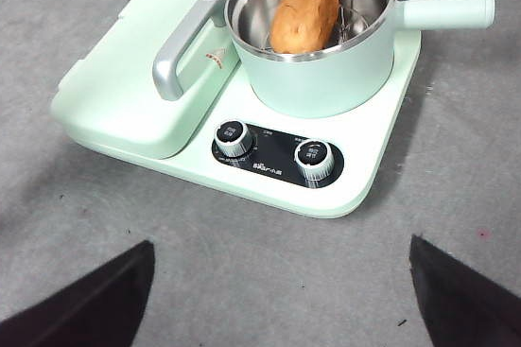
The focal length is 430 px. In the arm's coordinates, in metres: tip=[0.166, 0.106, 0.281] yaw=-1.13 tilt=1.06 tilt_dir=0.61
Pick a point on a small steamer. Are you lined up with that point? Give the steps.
Small steamer: at (317, 67)
Where the gripper would land if lowered vertically: below the image
Gap right in the image: about -0.006 m
Gap up in the image: about 0.224 m
Image right, in the arm's axes = (cos(yaw), sin(yaw)) = (cos(-1.13), sin(-1.13)) = (0.427, -0.904)
Image up, in the arm's axes = (-sin(yaw), cos(yaw)) = (0.904, 0.427)
Move = gap right * image right + gap up * image up = -0.006 * (0.427, -0.904) + 0.224 * (0.904, 0.427) = (0.200, 0.101) m
Target = tip + move = (0.166, 0.106) + (0.200, 0.101) = (0.366, 0.207) m
Distance to move = sqrt(0.200^2 + 0.101^2) = 0.224 m
Lined up (within 0.02 m)? 0.224 >= 0.02, so no
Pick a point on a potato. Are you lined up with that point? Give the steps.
Potato: at (304, 15)
Where the gripper would land if lowered vertically: below the image
Gap right in the image: about -0.012 m
Gap up in the image: about 0.279 m
Image right, in the arm's axes = (cos(yaw), sin(yaw)) = (cos(-1.13), sin(-1.13)) = (0.427, -0.904)
Image up, in the arm's axes = (-sin(yaw), cos(yaw)) = (0.904, 0.427)
Move = gap right * image right + gap up * image up = -0.012 * (0.427, -0.904) + 0.279 * (0.904, 0.427) = (0.247, 0.130) m
Target = tip + move = (0.166, 0.106) + (0.247, 0.130) = (0.413, 0.236) m
Distance to move = sqrt(0.247^2 + 0.130^2) = 0.279 m
Lined up (within 0.02 m)? 0.279 >= 0.02, so no
